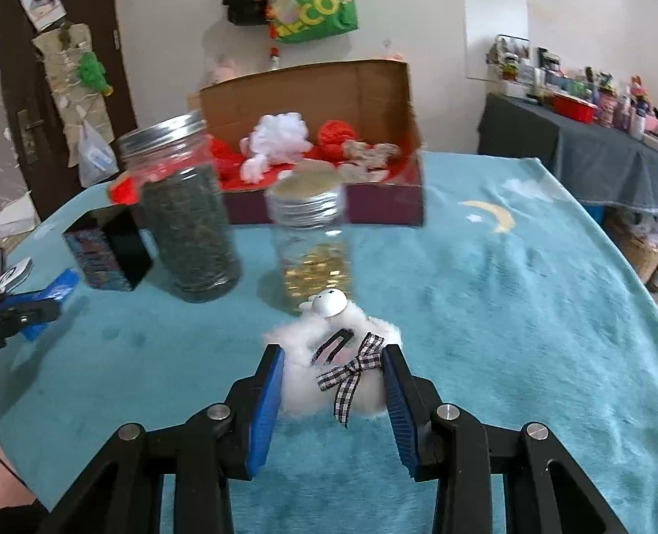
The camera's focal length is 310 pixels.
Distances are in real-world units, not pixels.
Question: Checking: how far is the point at x=141, y=81 from the point at x=574, y=220?
Answer: 1945mm

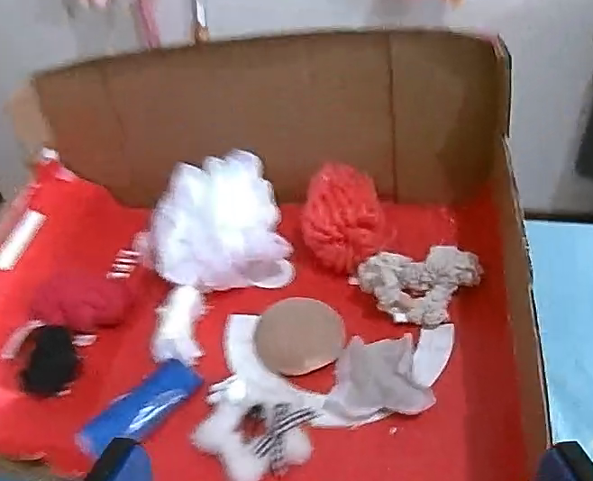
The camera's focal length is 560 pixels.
Question: Checking: how far is the point at x=396, y=299 from the point at x=545, y=36?
Answer: 1070mm

